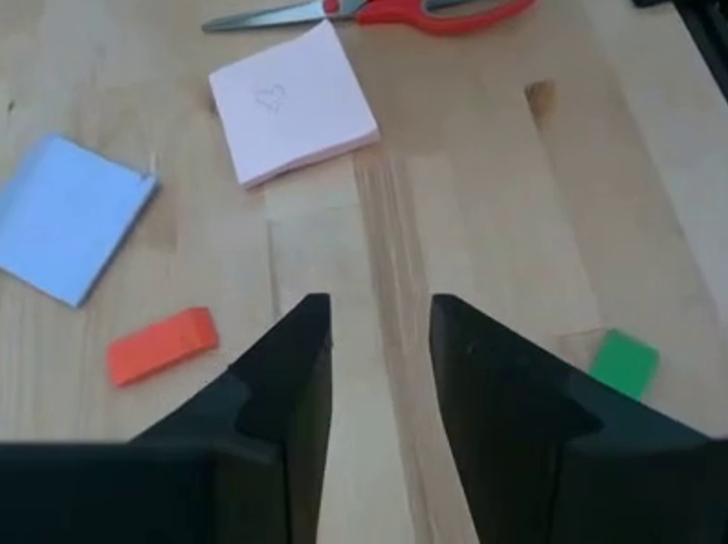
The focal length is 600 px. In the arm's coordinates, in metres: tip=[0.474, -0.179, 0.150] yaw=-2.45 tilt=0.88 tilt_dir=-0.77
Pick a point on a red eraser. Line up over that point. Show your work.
Red eraser: at (162, 348)
Spot straight below the gripper: (404, 450)
Gap right in the image ~ -0.106 m
Gap up in the image ~ 0.045 m
Image right, in the arm's axes = (cos(yaw), sin(yaw)) = (cos(-2.45), sin(-2.45)) = (-0.770, -0.638)
Image up, in the arm's axes = (-sin(yaw), cos(yaw)) = (0.638, -0.770)
Move = gap right * image right + gap up * image up = -0.106 * (-0.770, -0.638) + 0.045 * (0.638, -0.770) = (0.110, 0.033) m
Goal = tip + move = (0.474, -0.179) + (0.110, 0.033) = (0.584, -0.146) m
Distance to move = sqrt(0.110**2 + 0.033**2) = 0.115 m
Lined up already (within 0.02 m)? 0.115 >= 0.02, so no
